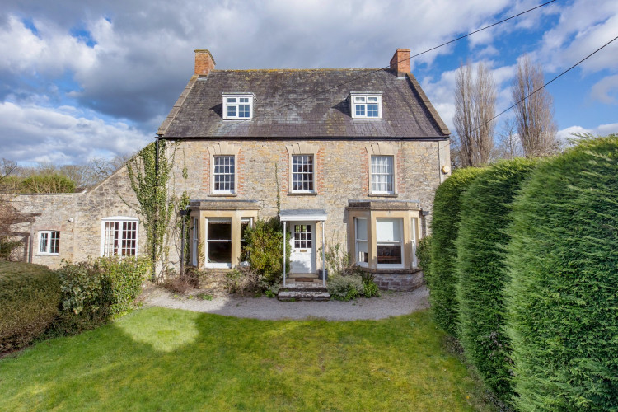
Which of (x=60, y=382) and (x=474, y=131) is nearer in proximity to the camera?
(x=60, y=382)

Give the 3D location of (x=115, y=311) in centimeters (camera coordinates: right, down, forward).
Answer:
(-555, 302, 812)

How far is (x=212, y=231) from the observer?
1198 centimetres

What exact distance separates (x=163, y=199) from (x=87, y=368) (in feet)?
24.8

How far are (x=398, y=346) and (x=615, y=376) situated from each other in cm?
449

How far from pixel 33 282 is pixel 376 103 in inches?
534

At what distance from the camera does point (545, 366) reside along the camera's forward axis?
3232 millimetres

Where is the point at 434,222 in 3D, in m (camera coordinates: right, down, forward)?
(3.43, 0.46, 7.72)

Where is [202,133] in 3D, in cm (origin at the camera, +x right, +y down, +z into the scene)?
(-480, -328, 1272)

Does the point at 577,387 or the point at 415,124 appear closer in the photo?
the point at 577,387

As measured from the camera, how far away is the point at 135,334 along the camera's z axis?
24.0 ft

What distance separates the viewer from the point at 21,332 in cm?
658

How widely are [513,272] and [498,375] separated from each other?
82.0 inches

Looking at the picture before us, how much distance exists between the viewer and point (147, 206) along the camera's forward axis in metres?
12.3

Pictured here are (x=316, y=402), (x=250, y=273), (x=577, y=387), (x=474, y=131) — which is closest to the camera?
(x=577, y=387)

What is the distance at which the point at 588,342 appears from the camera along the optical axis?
2.88 meters

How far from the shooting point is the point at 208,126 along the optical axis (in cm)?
1294

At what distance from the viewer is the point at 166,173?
12.4 metres

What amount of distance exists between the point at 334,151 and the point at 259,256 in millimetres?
5610

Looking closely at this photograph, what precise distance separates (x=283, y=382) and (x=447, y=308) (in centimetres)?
428

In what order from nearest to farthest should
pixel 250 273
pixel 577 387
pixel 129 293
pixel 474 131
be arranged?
pixel 577 387 → pixel 129 293 → pixel 250 273 → pixel 474 131

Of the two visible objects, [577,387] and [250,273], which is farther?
[250,273]

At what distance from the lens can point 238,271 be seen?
440 inches
